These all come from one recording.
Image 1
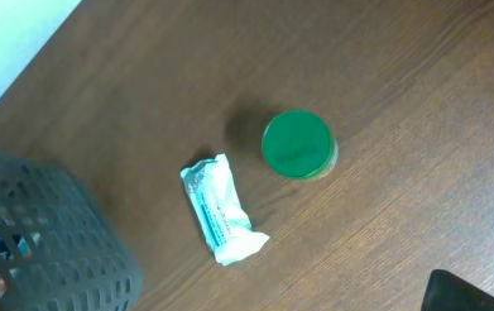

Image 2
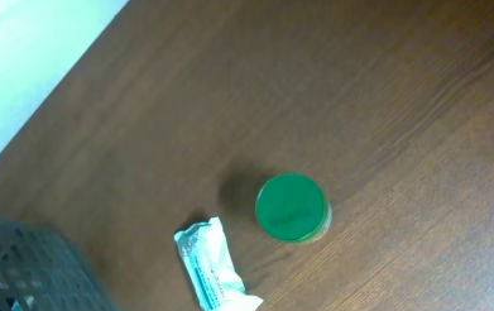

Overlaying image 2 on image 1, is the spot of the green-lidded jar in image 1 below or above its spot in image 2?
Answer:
above
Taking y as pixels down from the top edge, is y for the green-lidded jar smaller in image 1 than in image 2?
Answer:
yes
